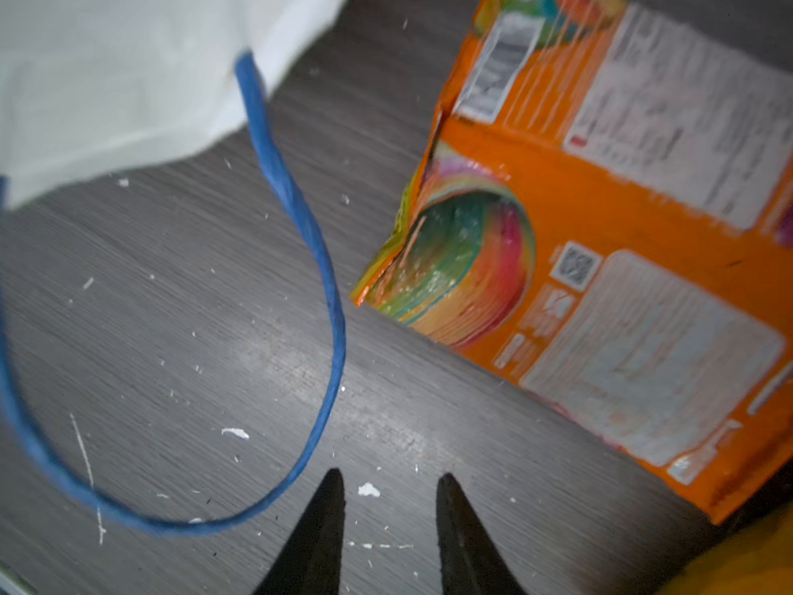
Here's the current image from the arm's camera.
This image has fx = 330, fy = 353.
Q: Relative to my fingertips, how far to the side is the orange snack at 635,244 (inches)?
A: right 3 in
Q: Find how much the orange snack at 635,244 is above or below the end effector axis, per the wrist camera. Report lengths in inches.
A: up 2 in
